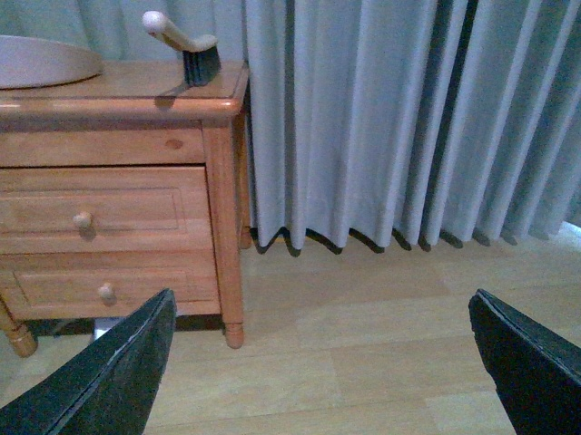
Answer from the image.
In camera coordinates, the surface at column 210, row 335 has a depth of 78.5cm.
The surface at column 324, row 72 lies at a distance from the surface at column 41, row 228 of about 61.4cm.
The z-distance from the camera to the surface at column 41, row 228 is 55.6cm.
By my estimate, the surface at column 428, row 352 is 76.1cm from the camera.
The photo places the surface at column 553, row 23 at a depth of 74.2cm.
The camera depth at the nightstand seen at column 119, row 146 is 50.0cm.
